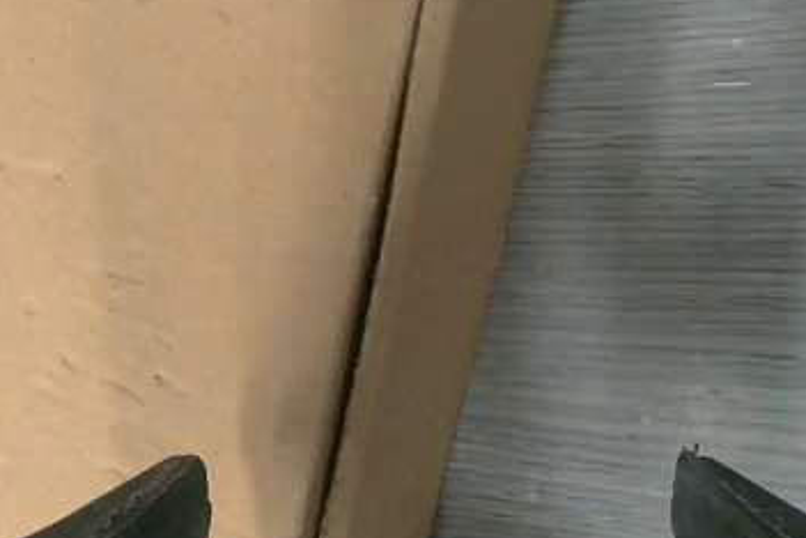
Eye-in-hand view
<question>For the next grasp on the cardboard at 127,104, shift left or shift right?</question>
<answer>Left</answer>
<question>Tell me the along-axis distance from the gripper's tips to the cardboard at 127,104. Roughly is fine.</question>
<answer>Approx. 5 cm</answer>
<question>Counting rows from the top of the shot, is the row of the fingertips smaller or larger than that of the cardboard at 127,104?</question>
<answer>Larger</answer>
